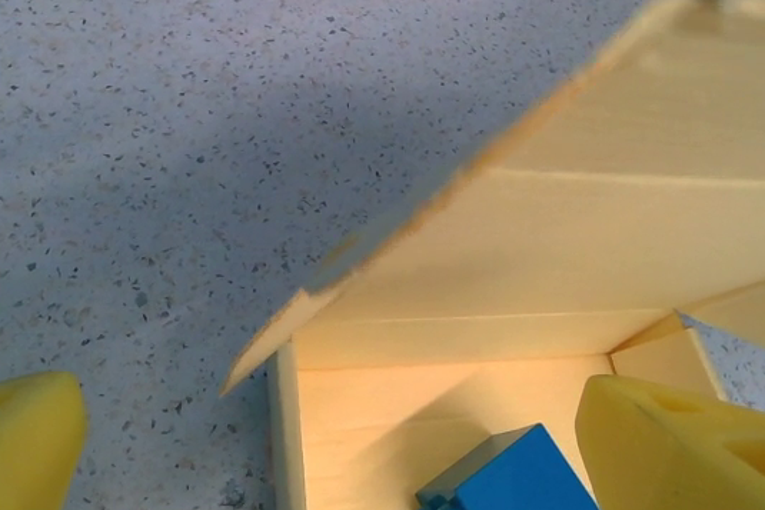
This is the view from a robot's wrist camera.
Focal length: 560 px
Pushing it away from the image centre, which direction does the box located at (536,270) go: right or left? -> Right
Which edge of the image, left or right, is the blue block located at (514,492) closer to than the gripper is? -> Right
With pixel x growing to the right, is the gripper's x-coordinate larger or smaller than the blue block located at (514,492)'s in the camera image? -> Smaller
